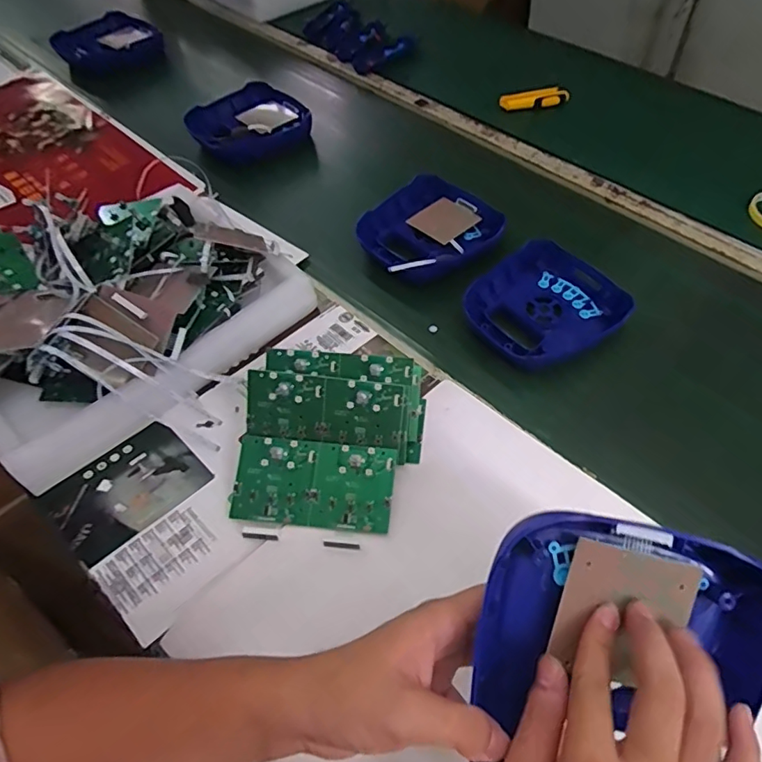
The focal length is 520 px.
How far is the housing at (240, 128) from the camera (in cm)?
87.1
